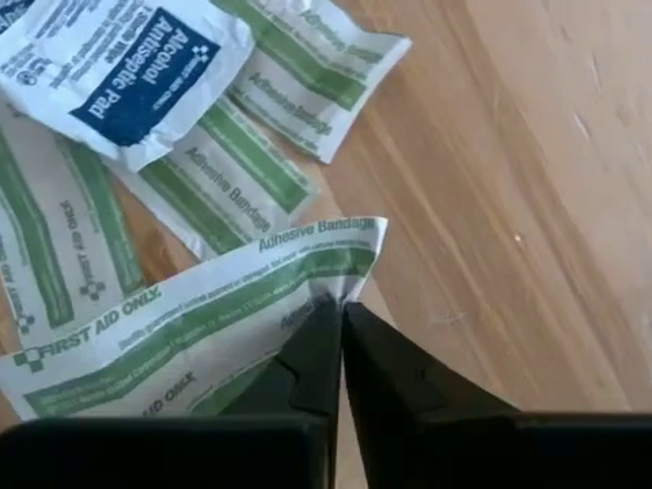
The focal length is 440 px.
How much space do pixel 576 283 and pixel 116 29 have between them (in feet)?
0.333

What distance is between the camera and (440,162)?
86mm

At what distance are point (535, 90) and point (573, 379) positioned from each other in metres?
0.059

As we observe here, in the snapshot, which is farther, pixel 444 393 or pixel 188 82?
pixel 188 82

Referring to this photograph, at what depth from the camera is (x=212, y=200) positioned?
8.8 centimetres

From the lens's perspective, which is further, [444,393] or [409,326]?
[409,326]

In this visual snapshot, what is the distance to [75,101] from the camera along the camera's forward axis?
77mm

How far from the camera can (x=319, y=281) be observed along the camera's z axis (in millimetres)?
94

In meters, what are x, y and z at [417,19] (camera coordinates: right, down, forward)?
(0.019, -0.047, 0.092)

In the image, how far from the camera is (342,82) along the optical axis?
0.085m

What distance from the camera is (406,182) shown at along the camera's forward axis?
3.37 inches

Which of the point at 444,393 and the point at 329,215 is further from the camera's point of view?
the point at 329,215

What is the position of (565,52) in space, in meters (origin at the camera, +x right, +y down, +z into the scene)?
(0.051, -0.041, 0.095)

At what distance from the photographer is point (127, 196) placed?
0.087 metres

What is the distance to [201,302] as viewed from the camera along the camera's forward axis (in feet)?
0.299

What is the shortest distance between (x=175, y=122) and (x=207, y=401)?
0.058m

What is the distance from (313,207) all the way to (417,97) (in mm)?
32
